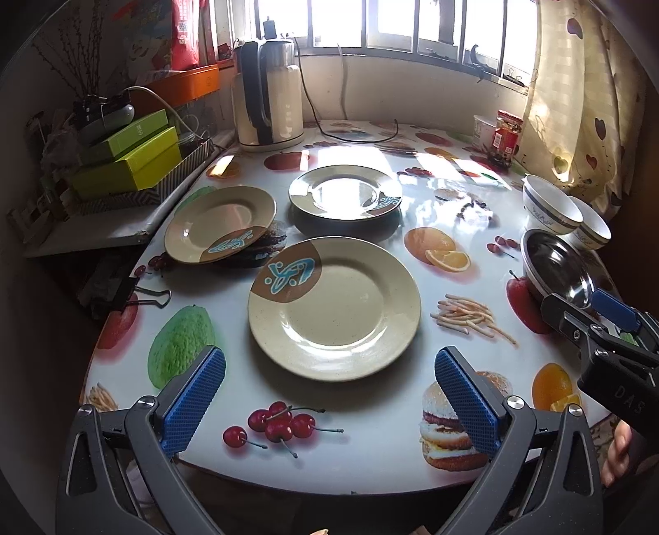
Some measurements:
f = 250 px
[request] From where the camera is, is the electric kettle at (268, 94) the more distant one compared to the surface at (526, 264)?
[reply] Yes.
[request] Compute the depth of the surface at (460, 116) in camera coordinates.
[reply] 56 centimetres.
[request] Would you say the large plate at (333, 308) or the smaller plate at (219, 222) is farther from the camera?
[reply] The smaller plate.
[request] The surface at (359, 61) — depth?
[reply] 48 centimetres.
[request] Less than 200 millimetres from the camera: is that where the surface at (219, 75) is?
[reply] No.
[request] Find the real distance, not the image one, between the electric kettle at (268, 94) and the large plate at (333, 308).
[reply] 40 centimetres.
